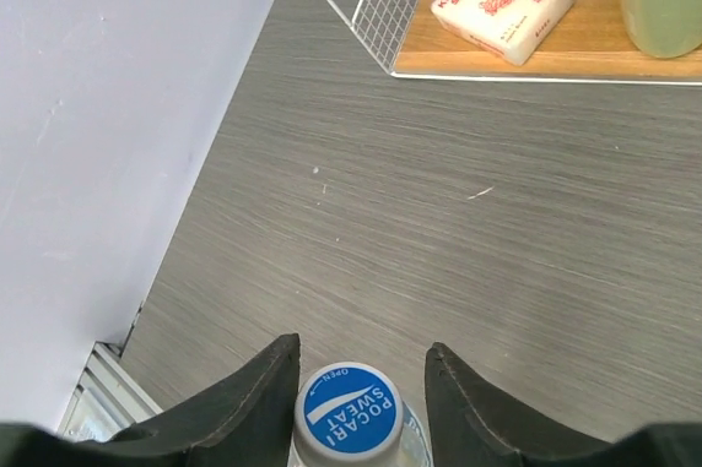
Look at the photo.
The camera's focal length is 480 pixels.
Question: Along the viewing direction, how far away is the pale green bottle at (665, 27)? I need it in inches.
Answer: roughly 12.8 inches

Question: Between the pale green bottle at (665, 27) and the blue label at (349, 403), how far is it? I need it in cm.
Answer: roughly 35.7 centimetres

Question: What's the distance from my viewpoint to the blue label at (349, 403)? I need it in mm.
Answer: roughly 125 millimetres

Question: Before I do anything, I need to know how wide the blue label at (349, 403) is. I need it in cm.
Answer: roughly 2.4 centimetres

